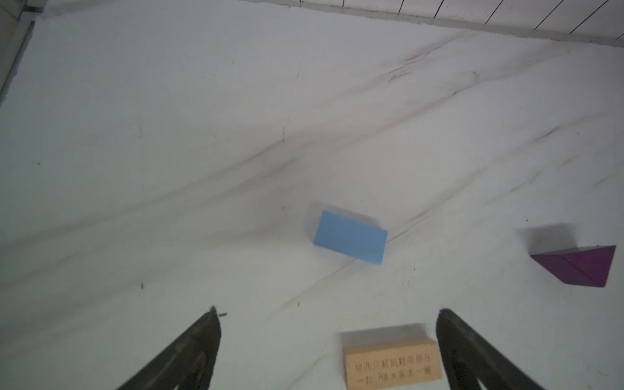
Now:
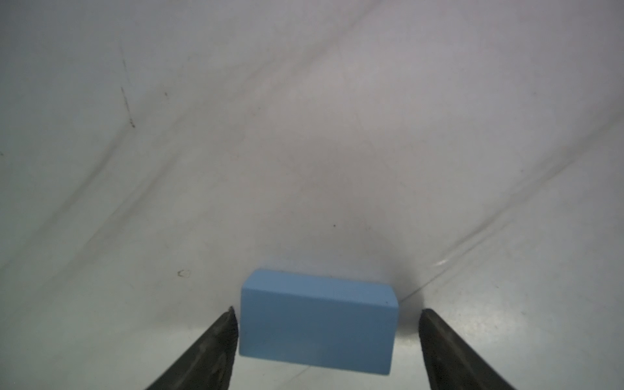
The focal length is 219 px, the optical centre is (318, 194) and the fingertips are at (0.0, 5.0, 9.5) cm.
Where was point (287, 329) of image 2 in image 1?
[340, 231]
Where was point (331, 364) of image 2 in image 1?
[355, 255]
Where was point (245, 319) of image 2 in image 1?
[320, 227]
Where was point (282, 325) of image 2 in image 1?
[337, 229]
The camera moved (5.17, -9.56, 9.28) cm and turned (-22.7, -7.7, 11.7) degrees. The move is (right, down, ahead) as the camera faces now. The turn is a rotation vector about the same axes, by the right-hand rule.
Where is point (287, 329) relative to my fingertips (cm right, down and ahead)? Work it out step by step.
In image 1: (340, 231)
Lens distortion: small
Without the rotation = (340, 231) rotated by (22.7, 7.7, -11.7) degrees = (369, 135)
Shift in y = 135 − 329 = -194 px
Pixels from centre = 135 − 194 = -59 px
Depth = (focal length × move down − pixels from centre × move ahead) / shift = (219 × (-9.56) − (-59) × 9.28) / (-194) = (-2093.64 − (-547.52)) / (-194) = -1546.12 / (-194) = 8.0 cm
Right of the camera ≈ -1.1 cm
Down from the camera ≈ 4.6 cm
From the fingertips = (right, down, depth) − fingertips = (-1.1, 4.6, 8.0) − (0.0, 5.0, 9.5) = (-1.1, -0.4, -1.5) cm
Between the fingers? maybe
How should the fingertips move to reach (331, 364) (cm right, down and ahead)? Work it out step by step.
In image 1: (355, 255)
Lens distortion: small
Without the rotation = (355, 255) rotated by (22.7, 7.7, -11.7) degrees = (388, 156)
Shift in y = 156 − 364 = -208 px
Pixels from centre = 156 − 194 = -38 px
Depth = (focal length × move down − pixels from centre × move ahead) / shift = (219 × (-9.56) − (-38) × 9.28) / (-208) = (-2093.64 − (-352.64)) / (-208) = -1741 / (-208) = 8.4 cm
Right of the camera ≈ 0.5 cm
Down from the camera ≈ 6.1 cm
From the fingertips = (right, down, depth) − fingertips = (0.5, 6.1, 8.4) − (0.0, 5.0, 9.5) = (0.5, 1.1, -1.1) cm
Between the fingers? yes
